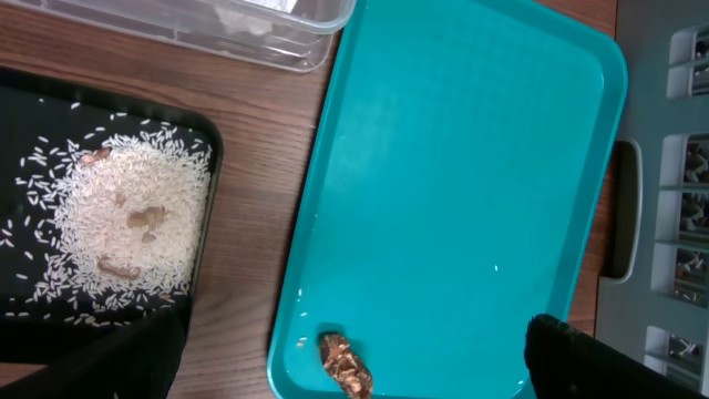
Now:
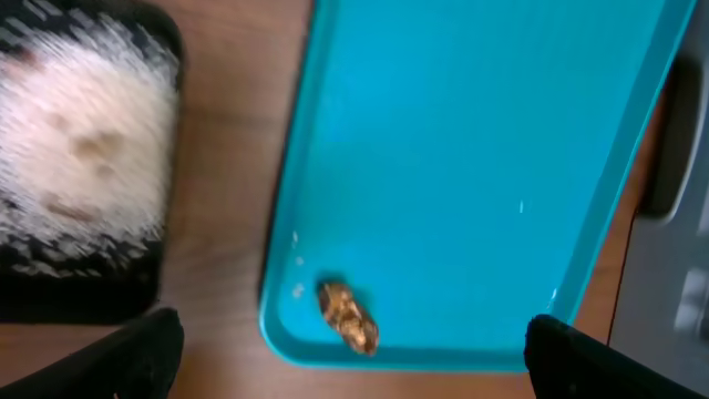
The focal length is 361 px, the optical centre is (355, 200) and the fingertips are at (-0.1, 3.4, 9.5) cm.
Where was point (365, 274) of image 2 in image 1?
[360, 328]
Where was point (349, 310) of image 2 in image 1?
[346, 359]
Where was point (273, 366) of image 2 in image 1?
out of view
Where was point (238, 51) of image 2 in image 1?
[260, 140]
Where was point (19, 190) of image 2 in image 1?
[76, 251]
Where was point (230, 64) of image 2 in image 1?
[253, 151]
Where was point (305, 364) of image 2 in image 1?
out of view
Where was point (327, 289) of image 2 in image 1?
[327, 340]
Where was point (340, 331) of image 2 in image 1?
[338, 378]
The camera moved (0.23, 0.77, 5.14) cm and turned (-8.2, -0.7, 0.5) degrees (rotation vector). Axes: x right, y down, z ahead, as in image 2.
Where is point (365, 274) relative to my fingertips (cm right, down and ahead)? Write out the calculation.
Match in image 1: (360, 328)
Lens distortion: small
Corrected for the turn = (360, 328) rotated by (8.2, 0.7, -0.5) degrees = (365, 272)
Parallax in y = 272 - 274 = -2 px, too small to triangulate
Depth by eye ~ 29.4 cm
Right of the camera = (x - centre x) * depth / focal length = (365 - 355) * 29.4 / 361 = 0.8 cm
Down from the camera = (y - centre y) * depth / focal length = (274 - 200) * 29.4 / 361 = 6.0 cm
From the fingertips = (right, down, depth) - fingertips = (0.8, 6.0, 29.4) - (-0.1, 3.4, 9.5) = (0.9, 2.6, 19.9) cm
Between the fingers? no
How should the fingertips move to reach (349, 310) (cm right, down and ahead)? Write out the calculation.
Match in image 1: (346, 359)
Lens distortion: small
Corrected for the turn = (346, 359) rotated by (8.2, 0.7, -0.5) degrees = (352, 301)
Parallax in y = 301 - 310 = -9 px, too small to triangulate
Depth by eye ~ 27.5 cm
Right of the camera = (x - centre x) * depth / focal length = (349 - 355) * 27.5 / 361 = -0.5 cm
Down from the camera = (y - centre y) * depth / focal length = (310 - 200) * 27.5 / 361 = 8.4 cm
From the fingertips = (right, down, depth) - fingertips = (-0.5, 8.4, 27.5) - (-0.1, 3.4, 9.5) = (-0.4, 5.0, 18.0) cm
Between the fingers? no
